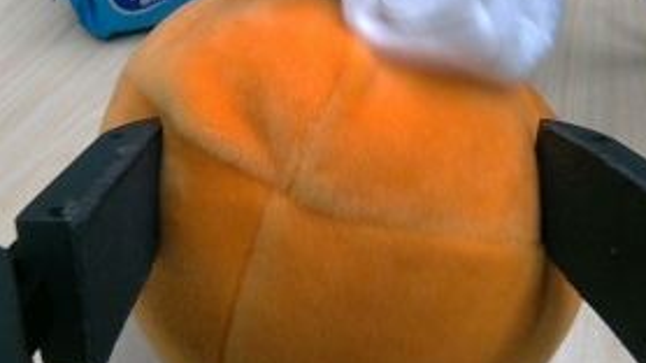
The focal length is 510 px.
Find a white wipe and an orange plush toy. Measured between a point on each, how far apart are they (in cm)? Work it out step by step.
White wipe: at (465, 17), depth ≈ 8.6 cm
Orange plush toy: at (354, 275), depth ≈ 7.3 cm
Gap across the image ≈ 4.5 cm
Depth gap = 8.6 − 7.3 = 1.3 cm
Straight-line distance = √(gap across the image² + depth gap²) = √(4.5² + 1.3²) = 4.7 cm
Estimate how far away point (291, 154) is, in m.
0.081
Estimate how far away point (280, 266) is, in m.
0.075
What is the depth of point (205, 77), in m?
0.084
